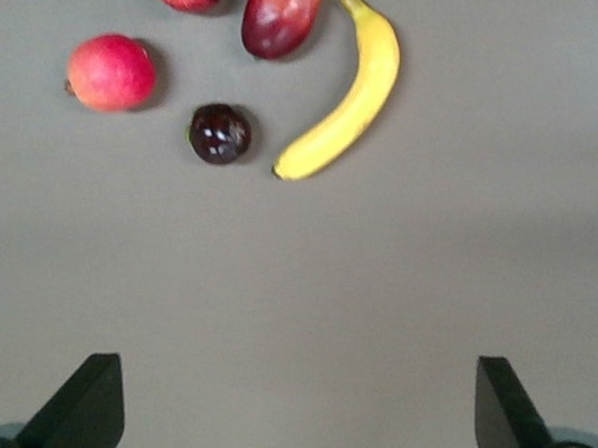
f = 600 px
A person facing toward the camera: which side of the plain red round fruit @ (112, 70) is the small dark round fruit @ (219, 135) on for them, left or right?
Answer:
left
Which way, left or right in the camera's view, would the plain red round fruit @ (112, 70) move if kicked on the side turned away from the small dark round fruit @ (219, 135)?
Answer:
right
